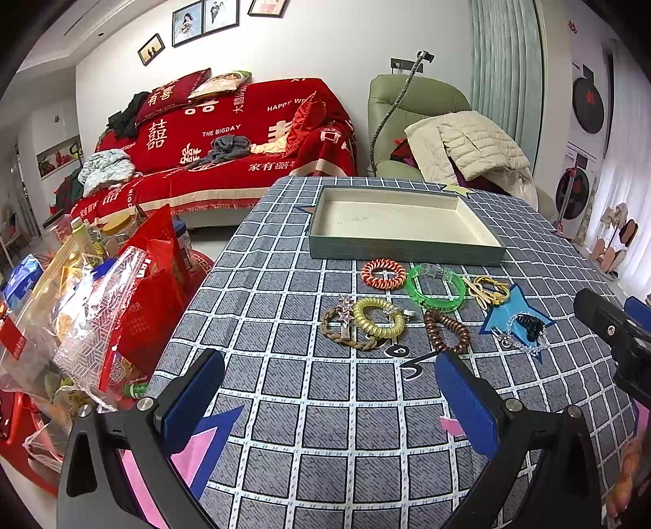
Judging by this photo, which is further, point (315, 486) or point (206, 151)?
point (206, 151)

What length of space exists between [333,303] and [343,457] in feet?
0.53

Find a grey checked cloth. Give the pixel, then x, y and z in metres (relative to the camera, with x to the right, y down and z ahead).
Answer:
(346, 427), at (0.014, 0.113, 0.166)

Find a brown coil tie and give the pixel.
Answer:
(446, 331)

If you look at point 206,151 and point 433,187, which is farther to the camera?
point 206,151

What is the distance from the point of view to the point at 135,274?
297 millimetres

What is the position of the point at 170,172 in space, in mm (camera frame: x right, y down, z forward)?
(-1012, -680, 1276)

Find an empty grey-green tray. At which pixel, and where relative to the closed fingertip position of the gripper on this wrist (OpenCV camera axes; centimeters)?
(403,249), offset (9.8, -7.2, 18.5)

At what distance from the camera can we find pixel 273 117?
142.8 centimetres

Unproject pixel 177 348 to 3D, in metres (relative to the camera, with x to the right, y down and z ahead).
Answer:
(-0.154, 0.072, 0.217)

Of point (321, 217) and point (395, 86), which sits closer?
point (321, 217)

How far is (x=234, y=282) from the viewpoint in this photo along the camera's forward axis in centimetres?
30.0

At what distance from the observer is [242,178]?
1128 mm

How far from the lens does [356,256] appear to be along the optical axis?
0.33m

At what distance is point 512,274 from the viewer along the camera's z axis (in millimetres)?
306

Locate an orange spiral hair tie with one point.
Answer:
[383, 274]

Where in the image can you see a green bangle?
(435, 287)

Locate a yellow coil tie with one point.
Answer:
[379,318]

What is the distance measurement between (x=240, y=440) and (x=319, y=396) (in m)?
0.07

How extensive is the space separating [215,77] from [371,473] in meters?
2.21

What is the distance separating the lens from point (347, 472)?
13.7cm

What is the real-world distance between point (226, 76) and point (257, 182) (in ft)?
3.72

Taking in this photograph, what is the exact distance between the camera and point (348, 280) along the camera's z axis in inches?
11.83
